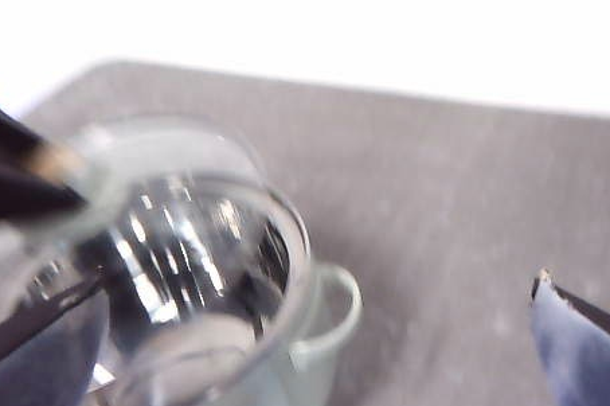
left/right distance from the fingertips to the steamer at (272, 394)
Reply in plain English. It's 3.1 cm left.
how far up or down should you move the gripper, in its own frame, to line up on the steamer at (272, 394)? Reply in plain English. Just 19.6 cm down.
Moving forward 10 cm along where it's aimed, does the hand stay short of the steamer at (272, 394)? (Y/N) Y.
